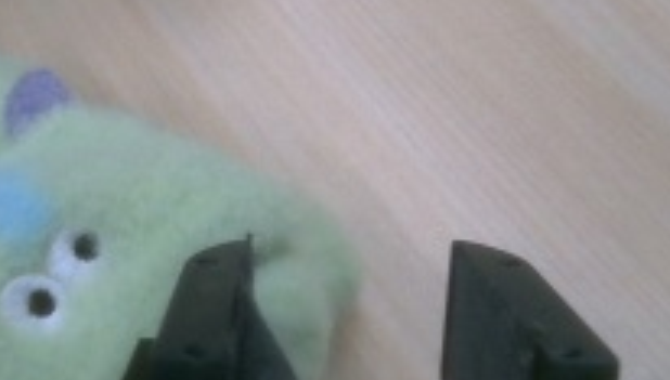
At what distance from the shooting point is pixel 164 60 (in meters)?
0.185

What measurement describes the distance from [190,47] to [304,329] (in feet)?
0.303

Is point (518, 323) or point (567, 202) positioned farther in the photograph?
point (567, 202)

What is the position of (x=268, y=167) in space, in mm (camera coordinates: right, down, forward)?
(-16, -5, 171)

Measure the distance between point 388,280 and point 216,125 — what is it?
0.191 ft

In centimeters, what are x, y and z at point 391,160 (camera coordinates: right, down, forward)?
(1.3, -0.7, 17.0)

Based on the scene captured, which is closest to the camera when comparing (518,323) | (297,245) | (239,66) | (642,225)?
(518,323)

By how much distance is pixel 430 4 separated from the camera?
7.38 inches

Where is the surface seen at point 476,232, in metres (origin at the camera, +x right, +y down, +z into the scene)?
(0.032, 0.010, 0.162)

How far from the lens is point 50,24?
0.192 metres

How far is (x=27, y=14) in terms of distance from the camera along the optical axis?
194mm

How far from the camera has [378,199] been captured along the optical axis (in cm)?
16.6

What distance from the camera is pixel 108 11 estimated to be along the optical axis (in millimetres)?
193

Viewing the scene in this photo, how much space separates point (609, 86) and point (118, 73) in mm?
122

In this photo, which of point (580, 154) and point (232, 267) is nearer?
point (232, 267)

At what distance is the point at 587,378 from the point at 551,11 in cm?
13.4

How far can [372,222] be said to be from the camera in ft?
0.537

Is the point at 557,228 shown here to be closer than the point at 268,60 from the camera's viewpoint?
Yes

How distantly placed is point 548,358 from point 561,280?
9.1cm

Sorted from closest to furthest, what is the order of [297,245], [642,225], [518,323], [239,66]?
[518,323] → [297,245] → [642,225] → [239,66]

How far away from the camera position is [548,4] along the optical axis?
18.5cm

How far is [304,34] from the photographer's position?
0.610 feet
